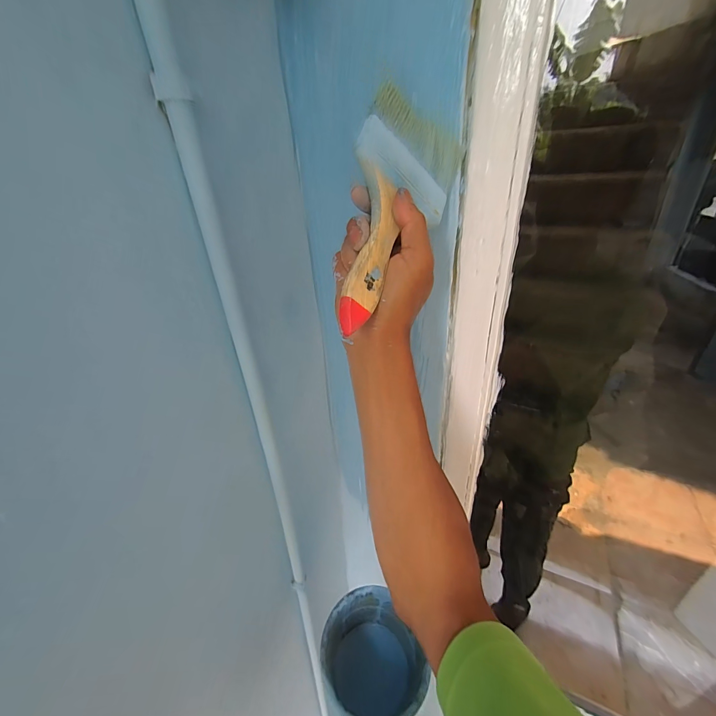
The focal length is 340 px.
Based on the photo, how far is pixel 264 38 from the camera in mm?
287

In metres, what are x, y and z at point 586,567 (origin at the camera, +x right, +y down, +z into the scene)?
(1.010, 0.924, 1.486)

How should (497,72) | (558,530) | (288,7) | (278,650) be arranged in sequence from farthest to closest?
1. (558,530)
2. (278,650)
3. (288,7)
4. (497,72)

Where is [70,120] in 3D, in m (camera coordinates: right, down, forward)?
(-0.179, -0.148, 0.210)

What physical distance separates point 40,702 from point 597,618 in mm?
1685

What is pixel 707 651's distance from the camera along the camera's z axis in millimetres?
1119

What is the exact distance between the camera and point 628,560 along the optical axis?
1.451 meters

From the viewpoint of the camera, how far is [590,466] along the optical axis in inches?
73.25

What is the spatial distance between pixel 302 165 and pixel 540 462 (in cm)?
174.4

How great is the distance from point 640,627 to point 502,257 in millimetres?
1701

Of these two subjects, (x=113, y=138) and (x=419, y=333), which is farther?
(x=419, y=333)

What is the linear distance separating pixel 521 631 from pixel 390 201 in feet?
5.210

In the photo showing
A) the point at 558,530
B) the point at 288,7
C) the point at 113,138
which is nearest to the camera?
the point at 113,138

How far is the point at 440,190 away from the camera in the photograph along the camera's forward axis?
0.963 feet

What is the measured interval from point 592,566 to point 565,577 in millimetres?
259

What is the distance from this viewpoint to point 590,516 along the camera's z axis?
169.1cm

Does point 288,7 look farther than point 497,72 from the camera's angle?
Yes

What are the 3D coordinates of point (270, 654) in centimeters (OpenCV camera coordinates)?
(-13.4, 45.5, 51.6)

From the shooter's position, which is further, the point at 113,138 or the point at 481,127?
the point at 481,127

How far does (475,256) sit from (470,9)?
0.179 meters

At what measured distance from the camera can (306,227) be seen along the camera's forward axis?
0.386 metres

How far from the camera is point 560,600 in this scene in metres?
1.326

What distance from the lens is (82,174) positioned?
0.225m
